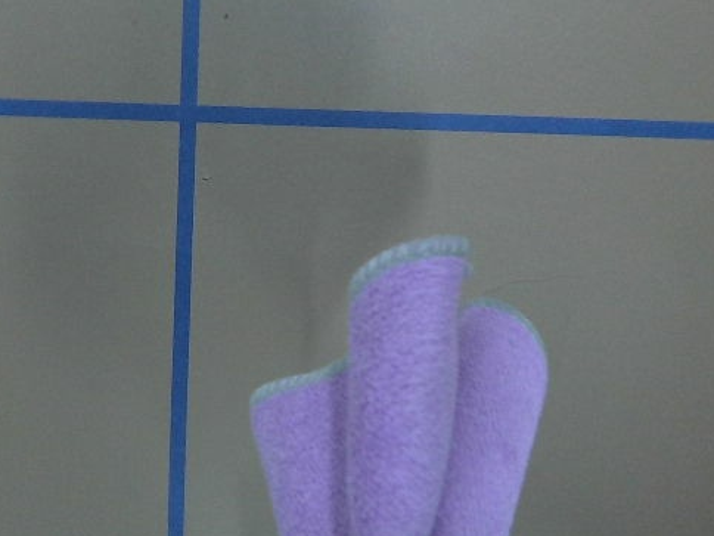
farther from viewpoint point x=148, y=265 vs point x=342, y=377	point x=148, y=265
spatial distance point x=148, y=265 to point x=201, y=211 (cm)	4.6
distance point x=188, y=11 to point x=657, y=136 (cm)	28.7
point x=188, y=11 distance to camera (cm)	39.9
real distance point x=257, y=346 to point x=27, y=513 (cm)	18.1
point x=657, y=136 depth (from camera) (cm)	41.3
